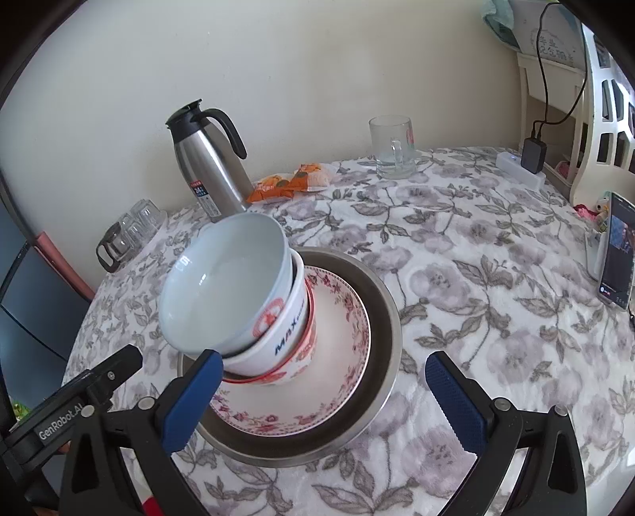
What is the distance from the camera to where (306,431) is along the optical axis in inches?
6.33

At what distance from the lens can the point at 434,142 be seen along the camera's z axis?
50.2cm

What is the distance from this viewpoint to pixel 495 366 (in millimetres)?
191

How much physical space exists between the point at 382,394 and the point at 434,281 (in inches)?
6.58

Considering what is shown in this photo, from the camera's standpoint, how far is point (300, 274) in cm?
16.5

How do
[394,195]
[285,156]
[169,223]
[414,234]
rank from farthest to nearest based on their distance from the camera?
1. [169,223]
2. [285,156]
3. [394,195]
4. [414,234]

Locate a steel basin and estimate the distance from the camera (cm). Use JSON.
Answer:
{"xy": [381, 318], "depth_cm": 20.6}

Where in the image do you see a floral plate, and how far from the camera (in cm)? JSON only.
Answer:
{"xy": [337, 357], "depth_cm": 22.4}

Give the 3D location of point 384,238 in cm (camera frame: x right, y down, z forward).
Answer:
(9.1, -6.0, 34.2)

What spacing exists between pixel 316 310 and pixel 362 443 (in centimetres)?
14.7

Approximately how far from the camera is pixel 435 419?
0.594 ft

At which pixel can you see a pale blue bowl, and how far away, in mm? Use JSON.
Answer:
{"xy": [222, 290], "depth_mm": 183}

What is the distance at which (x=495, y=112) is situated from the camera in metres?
0.399

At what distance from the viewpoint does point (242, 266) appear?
0.188 m

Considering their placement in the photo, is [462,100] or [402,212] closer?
[402,212]

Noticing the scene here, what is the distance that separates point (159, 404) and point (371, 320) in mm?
178

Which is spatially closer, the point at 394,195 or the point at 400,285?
the point at 400,285

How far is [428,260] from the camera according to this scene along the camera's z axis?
11.63 inches

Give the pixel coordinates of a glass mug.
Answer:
[393, 147]

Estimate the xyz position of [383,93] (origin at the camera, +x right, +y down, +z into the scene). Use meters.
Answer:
(0.143, -0.432, 0.429)

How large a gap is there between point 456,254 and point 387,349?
184 millimetres
